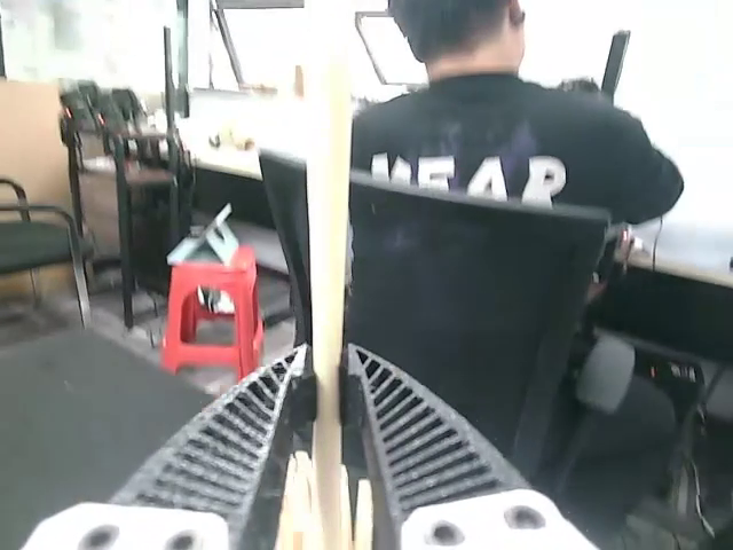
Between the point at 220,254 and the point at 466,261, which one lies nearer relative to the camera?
the point at 466,261

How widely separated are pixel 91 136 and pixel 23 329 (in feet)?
2.449

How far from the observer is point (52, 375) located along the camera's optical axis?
512mm

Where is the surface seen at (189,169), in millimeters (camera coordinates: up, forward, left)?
(381, 2025, 661)

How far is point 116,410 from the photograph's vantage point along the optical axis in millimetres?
472

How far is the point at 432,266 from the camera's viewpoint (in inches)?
23.59

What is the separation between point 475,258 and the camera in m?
0.572

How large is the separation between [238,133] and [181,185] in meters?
0.362

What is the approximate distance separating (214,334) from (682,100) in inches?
68.76

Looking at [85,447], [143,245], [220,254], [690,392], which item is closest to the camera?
[85,447]

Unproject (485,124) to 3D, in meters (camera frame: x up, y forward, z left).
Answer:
(0.172, 0.628, -0.151)

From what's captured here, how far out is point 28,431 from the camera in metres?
0.437

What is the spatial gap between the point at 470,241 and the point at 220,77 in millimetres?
2291

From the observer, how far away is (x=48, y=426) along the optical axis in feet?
1.461

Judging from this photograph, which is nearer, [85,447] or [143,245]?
[85,447]

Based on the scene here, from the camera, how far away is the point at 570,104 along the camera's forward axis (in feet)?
1.991

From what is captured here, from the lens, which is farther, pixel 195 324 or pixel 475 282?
pixel 195 324

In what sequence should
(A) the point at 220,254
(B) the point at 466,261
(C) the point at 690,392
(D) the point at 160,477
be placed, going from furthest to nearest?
1. (A) the point at 220,254
2. (C) the point at 690,392
3. (B) the point at 466,261
4. (D) the point at 160,477

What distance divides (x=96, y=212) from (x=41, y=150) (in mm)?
302

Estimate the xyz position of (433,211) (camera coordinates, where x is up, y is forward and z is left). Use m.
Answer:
(0.061, 0.569, -0.081)

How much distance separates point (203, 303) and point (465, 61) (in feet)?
5.072

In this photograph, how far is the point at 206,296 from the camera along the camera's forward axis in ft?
6.408

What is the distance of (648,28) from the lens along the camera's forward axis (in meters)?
1.599
